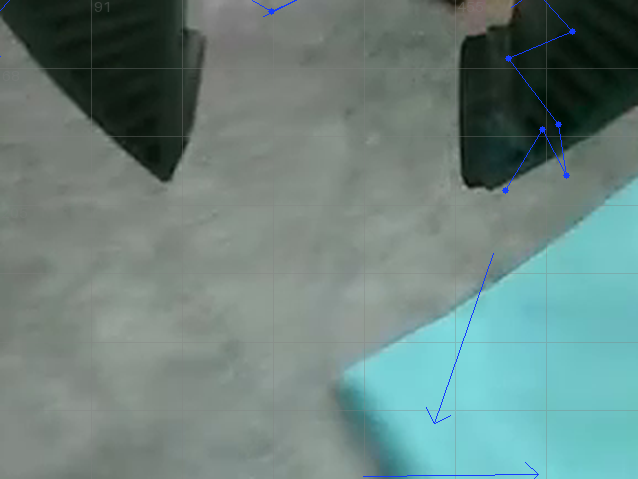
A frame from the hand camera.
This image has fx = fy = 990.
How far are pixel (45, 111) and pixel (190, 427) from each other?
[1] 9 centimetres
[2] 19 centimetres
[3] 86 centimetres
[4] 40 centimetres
1
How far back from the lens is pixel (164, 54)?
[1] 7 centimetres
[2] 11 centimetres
2
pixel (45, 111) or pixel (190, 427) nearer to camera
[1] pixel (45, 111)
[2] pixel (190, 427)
2
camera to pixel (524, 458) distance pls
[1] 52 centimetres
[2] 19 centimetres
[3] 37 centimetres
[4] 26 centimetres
2
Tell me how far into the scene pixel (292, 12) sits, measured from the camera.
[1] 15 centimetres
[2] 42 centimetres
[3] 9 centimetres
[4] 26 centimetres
4
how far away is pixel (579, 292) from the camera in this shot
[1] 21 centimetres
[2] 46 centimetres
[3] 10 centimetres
1
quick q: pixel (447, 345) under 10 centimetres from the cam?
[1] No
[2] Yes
1
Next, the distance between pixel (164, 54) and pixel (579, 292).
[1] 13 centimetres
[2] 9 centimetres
1
